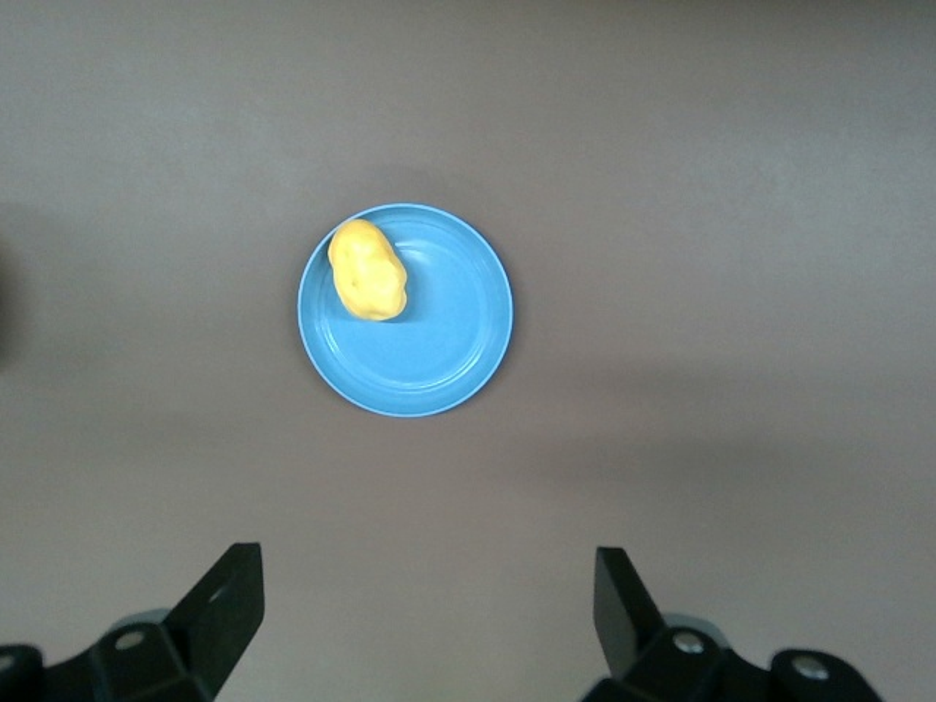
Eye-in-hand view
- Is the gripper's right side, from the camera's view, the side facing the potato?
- no
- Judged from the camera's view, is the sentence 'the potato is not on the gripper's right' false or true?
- true
